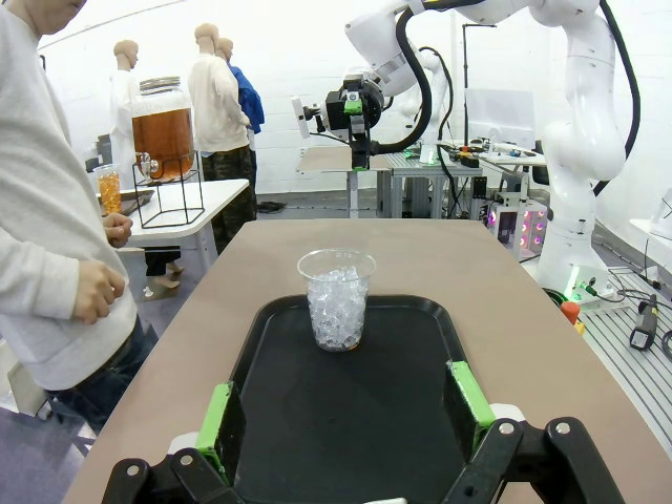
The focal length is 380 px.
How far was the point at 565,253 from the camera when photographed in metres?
0.725

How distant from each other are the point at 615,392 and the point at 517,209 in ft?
7.943

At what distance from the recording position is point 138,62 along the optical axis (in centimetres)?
333.2

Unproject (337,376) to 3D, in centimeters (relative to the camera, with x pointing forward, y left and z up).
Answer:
(42.1, 0.0, -13.4)

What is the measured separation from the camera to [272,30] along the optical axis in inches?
126.76

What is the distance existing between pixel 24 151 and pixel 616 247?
3572 mm

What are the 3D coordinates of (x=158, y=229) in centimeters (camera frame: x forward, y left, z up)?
(89.0, 45.3, 7.4)

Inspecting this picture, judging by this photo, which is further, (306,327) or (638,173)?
(638,173)

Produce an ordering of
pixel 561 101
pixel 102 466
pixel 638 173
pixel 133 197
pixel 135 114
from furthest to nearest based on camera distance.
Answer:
pixel 561 101 → pixel 638 173 → pixel 133 197 → pixel 135 114 → pixel 102 466

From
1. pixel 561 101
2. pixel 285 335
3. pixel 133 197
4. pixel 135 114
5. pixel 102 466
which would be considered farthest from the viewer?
pixel 561 101

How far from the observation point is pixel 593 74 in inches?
22.12

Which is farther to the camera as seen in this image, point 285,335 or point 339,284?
point 285,335

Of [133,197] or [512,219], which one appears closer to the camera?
[133,197]

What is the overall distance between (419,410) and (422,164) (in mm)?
2110

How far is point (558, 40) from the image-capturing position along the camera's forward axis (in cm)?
308.2

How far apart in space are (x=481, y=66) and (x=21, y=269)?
4182mm

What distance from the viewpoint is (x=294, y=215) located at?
3598 mm

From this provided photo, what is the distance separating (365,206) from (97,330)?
3.110m

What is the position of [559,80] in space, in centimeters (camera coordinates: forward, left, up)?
(323.4, -234.1, 188.5)

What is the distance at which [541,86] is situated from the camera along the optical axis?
349.4 centimetres

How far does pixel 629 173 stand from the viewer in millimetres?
2369

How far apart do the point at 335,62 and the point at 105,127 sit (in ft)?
8.787

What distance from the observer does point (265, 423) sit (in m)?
0.355
